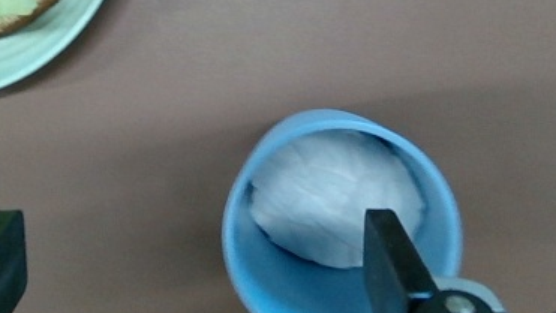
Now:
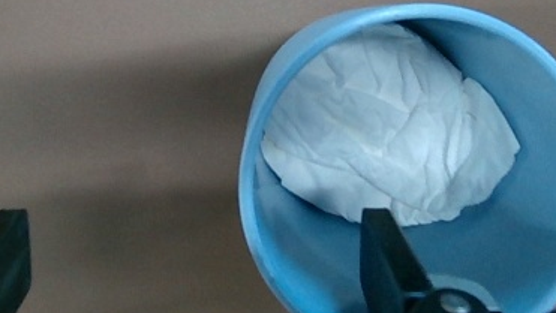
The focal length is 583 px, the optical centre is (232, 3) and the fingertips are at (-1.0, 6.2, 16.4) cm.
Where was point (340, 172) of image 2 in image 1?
[310, 229]
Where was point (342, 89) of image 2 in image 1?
[307, 167]
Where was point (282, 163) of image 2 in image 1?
[268, 224]
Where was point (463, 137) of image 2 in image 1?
[395, 198]
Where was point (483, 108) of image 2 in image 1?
[403, 177]
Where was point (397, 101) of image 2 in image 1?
[348, 174]
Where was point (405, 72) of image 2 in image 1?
[351, 153]
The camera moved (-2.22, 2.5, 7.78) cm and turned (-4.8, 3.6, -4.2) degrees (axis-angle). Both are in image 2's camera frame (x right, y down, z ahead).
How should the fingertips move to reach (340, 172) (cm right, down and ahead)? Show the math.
In image 1: (310, 229)
Lens distortion: small
With the camera's turn undone = (310, 229) rotated by (4.8, -3.6, 4.2) degrees = (257, 177)
Disparity in x = 257 - 340 = -83 px
Pixels from centre = 257 - 232 = 25 px
Depth = (focal length * move right - pixels from centre * move ahead) / disparity = (583 * (-2.22) - 25 * 7.78) / (-83) = (-1294.26 - 194.5) / (-83) = -1488.76 / (-83) = 17.9 cm
Right of the camera = (x - centre x) * depth / focal length = (340 - 232) * 17.9 / 583 = 3.3 cm
Down from the camera = (y - centre y) * depth / focal length = (172 - 3) * 17.9 / 583 = 5.2 cm
Offset = (right, down, depth) - fingertips = (3.3, 5.2, 17.9) - (-1.0, 6.2, 16.4) = (4.3, -1.0, 1.5) cm
Is that point where the fingertips would close? maybe
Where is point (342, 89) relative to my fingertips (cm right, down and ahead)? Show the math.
In image 1: (307, 167)
Lens distortion: small
With the camera's turn undone = (307, 167) rotated by (4.8, -3.6, 4.2) degrees = (259, 118)
Disparity in x = 259 - 342 = -83 px
Pixels from centre = 259 - 232 = 27 px
Depth = (focal length * move right - pixels from centre * move ahead) / disparity = (583 * (-2.22) - 27 * 7.78) / (-83) = (-1294.26 - 210.06) / (-83) = -1504.32 / (-83) = 18.1 cm
Right of the camera = (x - centre x) * depth / focal length = (342 - 232) * 18.1 / 583 = 3.4 cm
Down from the camera = (y - centre y) * depth / focal length = (89 - 3) * 18.1 / 583 = 2.7 cm
Offset = (right, down, depth) - fingertips = (3.4, 2.7, 18.1) - (-1.0, 6.2, 16.4) = (4.4, -3.5, 1.7) cm
Is that point where the fingertips would close? no
